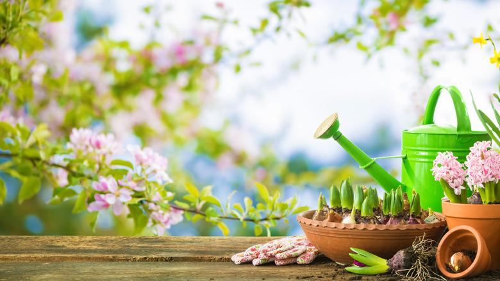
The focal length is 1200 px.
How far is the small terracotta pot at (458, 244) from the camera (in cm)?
238.9
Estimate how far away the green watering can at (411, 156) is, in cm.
265.8
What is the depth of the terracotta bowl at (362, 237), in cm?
242.8
